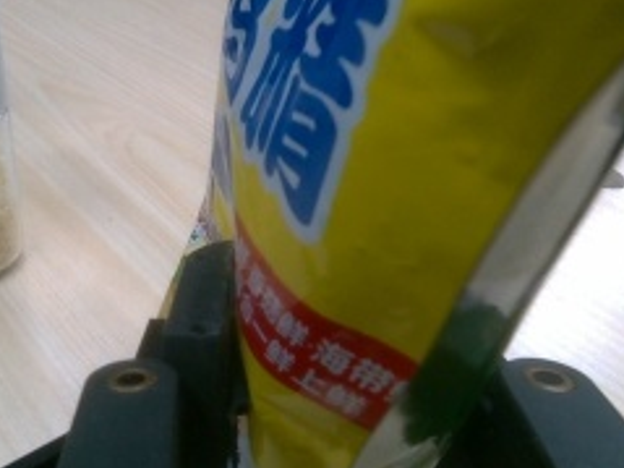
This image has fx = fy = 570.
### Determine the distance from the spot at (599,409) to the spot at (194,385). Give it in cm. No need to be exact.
5cm

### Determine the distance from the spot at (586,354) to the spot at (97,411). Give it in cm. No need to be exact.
24cm

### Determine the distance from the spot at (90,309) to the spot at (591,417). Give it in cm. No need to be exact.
18cm

